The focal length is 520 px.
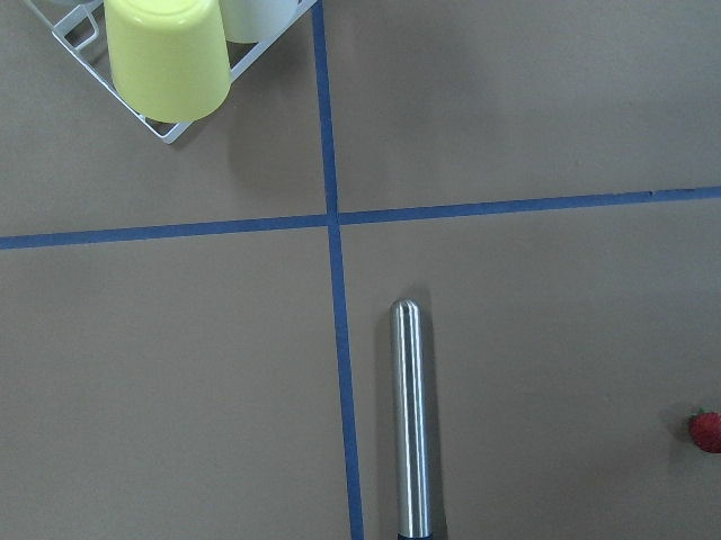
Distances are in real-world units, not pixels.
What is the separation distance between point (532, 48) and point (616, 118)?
0.304ft

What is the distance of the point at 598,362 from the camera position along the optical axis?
16.56 inches

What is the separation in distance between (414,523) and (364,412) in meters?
0.088

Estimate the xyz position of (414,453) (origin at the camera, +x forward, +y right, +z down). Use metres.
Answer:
(0.396, 0.040, 0.137)

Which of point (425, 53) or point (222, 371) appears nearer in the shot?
point (222, 371)

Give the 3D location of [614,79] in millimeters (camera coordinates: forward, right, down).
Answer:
(446, 216, -165)

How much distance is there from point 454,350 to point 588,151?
0.202 meters

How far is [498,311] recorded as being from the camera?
42.3 cm

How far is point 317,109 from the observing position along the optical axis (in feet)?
1.428

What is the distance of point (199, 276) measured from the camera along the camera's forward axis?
0.419m

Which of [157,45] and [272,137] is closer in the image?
[157,45]

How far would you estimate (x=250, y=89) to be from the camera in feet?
1.429

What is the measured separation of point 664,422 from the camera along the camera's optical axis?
16.42 inches

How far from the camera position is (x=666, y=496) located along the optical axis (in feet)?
1.349

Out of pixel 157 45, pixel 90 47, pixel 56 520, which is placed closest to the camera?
pixel 157 45

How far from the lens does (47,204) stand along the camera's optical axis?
42.1 cm

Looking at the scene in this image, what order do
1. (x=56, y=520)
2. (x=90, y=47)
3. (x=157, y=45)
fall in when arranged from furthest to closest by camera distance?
(x=90, y=47)
(x=56, y=520)
(x=157, y=45)

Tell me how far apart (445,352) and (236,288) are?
0.175 meters

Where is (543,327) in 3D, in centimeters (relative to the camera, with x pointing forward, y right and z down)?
(42.2, 14.7, 4.4)

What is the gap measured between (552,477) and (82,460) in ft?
1.196

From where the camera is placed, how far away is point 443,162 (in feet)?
1.424

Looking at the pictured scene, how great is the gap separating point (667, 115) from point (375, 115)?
248 mm
